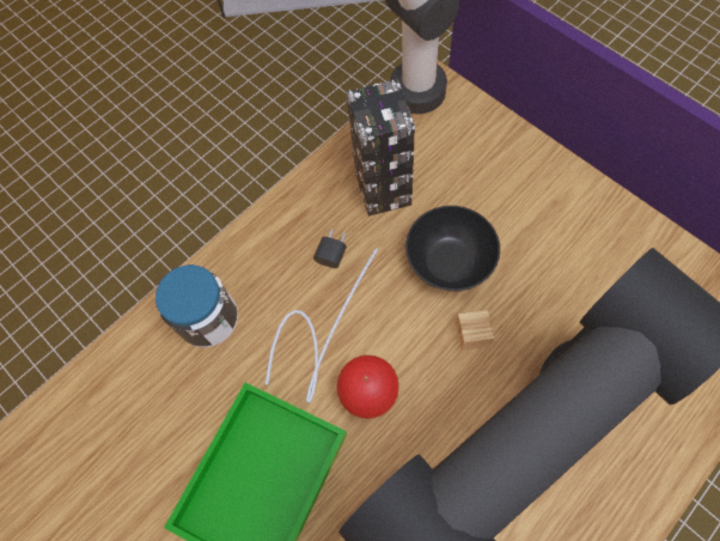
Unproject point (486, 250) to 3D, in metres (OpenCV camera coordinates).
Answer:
(0.175, -0.027, 0.854)

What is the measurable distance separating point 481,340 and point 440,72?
1.434ft

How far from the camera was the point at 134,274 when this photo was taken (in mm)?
1709

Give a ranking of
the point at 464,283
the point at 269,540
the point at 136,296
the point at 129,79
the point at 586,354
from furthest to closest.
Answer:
the point at 129,79 > the point at 136,296 > the point at 464,283 > the point at 269,540 > the point at 586,354

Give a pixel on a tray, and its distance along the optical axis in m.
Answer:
(257,484), 0.768 m

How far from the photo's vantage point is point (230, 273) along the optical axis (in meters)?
0.884

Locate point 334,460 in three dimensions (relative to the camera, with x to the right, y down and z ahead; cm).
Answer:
(-3.1, 23.1, 76.9)

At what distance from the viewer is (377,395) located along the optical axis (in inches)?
29.06

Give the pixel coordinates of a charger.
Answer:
[330,251]

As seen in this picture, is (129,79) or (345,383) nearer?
(345,383)

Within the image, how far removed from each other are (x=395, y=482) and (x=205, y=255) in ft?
1.776

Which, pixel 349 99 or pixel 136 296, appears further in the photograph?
pixel 136 296

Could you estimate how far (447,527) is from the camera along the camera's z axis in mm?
438

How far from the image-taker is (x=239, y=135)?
187.2 cm

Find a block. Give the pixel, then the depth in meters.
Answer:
[474, 329], 0.791 meters

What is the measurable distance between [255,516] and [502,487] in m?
0.409

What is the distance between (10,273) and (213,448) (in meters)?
1.259

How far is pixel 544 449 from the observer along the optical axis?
1.455 feet

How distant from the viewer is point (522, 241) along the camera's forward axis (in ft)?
2.880

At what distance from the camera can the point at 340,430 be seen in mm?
765
